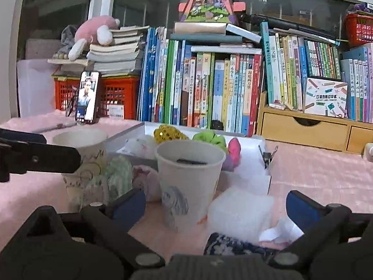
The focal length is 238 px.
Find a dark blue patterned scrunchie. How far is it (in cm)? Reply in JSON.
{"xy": [237, 246], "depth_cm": 19.5}
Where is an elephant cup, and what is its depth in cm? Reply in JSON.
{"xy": [189, 179], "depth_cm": 22.3}
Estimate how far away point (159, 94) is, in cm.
69.4
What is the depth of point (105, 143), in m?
0.264
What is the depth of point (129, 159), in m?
0.356
